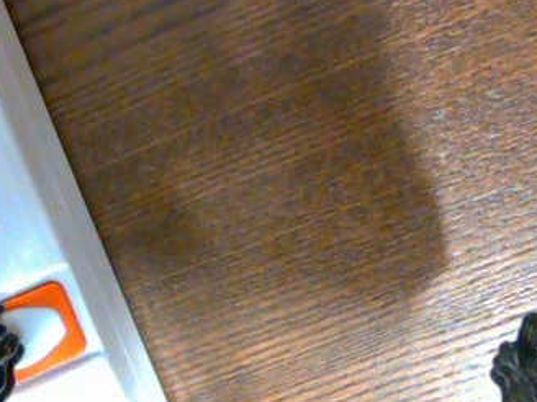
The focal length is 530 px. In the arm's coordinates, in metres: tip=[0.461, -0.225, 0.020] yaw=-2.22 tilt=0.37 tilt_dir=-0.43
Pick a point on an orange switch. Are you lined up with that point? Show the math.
Orange switch: pixel (41, 321)
Where the gripper would land: (273, 285)
Error right in the image ≈ -0.044 m
Error up in the image ≈ 0.000 m
Image right, in the arm's axes = (cos(yaw), sin(yaw)) = (cos(-2.22), sin(-2.22)) = (-0.605, -0.797)
Image up, in the arm's axes = (-sin(yaw), cos(yaw)) = (0.797, -0.605)
Move = error right × image right + error up × image up = -0.044 × (-0.605, -0.797) + 0.000 × (0.797, -0.605) = (0.027, 0.035) m
New position = tip + move = (0.461, -0.225) + (0.027, 0.035) = (0.488, -0.190) m
Distance to move = √(0.027² + 0.035²) = 0.044 m
Lined up (within 0.02 m)? 0.044 ≥ 0.02, so no
